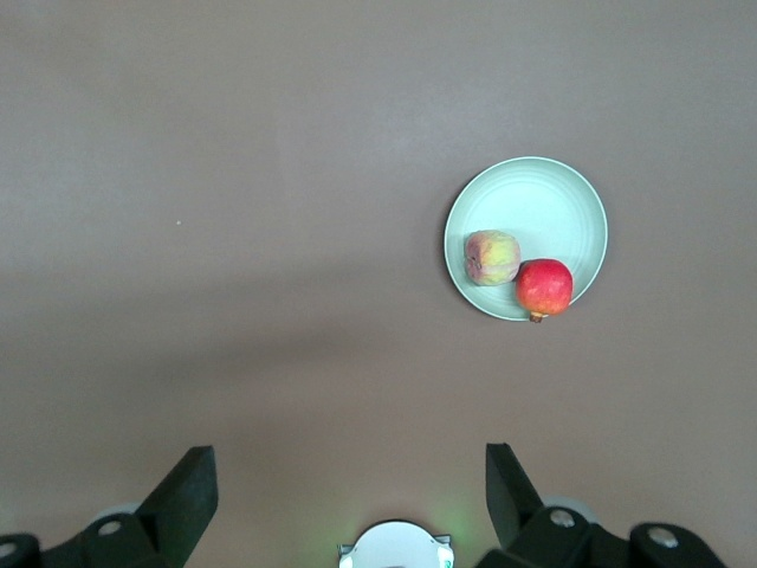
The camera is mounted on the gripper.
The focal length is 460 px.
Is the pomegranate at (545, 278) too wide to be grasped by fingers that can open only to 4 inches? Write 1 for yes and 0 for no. 0
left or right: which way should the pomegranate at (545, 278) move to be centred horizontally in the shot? left
